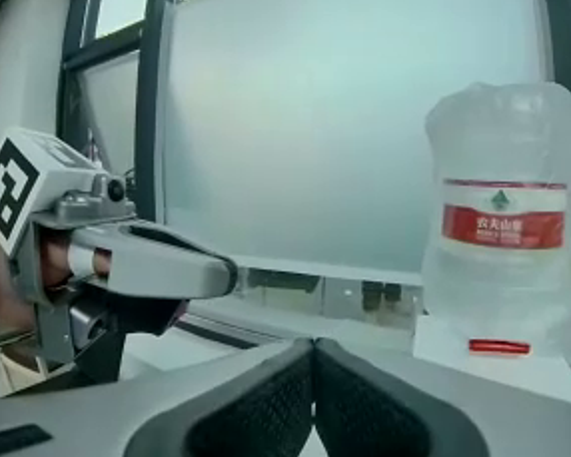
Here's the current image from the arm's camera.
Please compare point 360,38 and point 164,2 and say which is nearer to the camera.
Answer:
Point 360,38
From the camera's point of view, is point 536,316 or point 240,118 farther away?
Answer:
Point 240,118
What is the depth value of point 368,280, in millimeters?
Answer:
1110 mm
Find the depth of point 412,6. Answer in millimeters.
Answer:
839 mm
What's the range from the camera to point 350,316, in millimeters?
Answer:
1263 mm
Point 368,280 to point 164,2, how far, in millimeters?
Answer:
1655 mm
